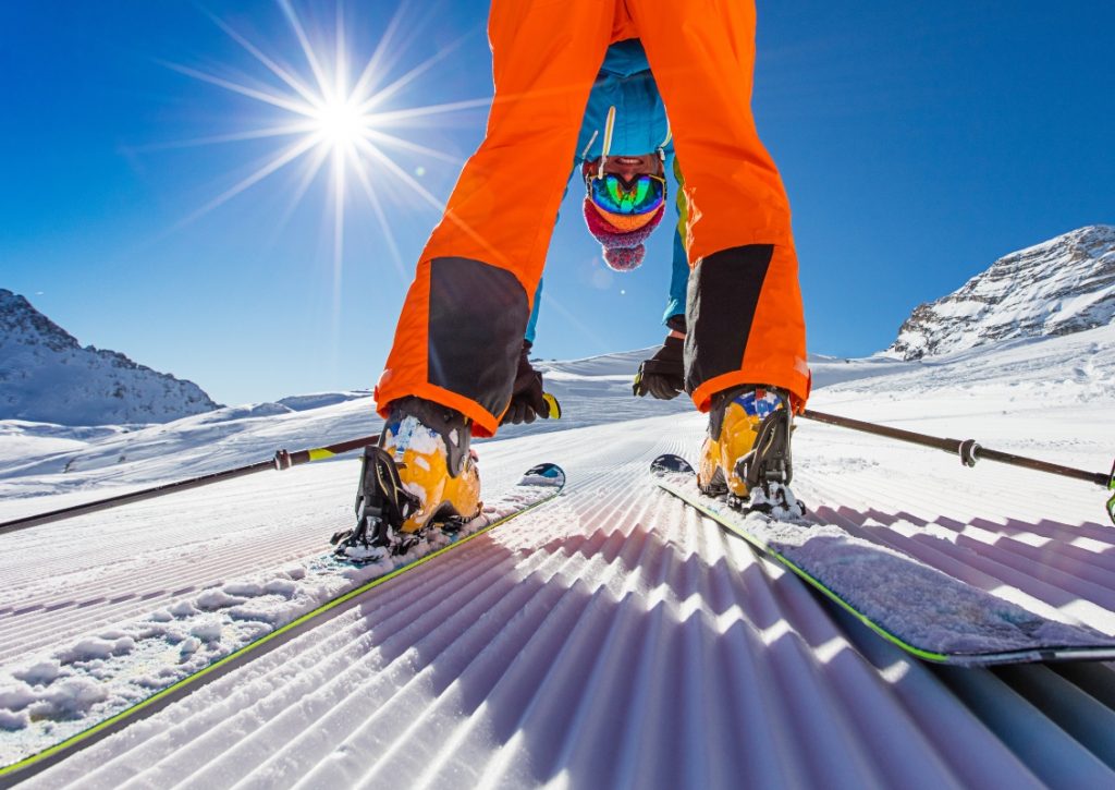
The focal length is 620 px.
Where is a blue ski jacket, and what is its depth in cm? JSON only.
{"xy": [630, 141], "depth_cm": 164.4}
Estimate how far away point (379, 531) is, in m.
0.92
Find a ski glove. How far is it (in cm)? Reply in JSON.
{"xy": [526, 392], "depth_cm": 133.9}
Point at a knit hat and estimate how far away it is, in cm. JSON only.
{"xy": [621, 234], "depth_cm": 178.8}
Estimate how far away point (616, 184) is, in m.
1.68
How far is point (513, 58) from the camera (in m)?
1.10
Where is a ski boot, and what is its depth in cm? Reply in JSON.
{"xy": [413, 482], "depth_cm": 96.2}
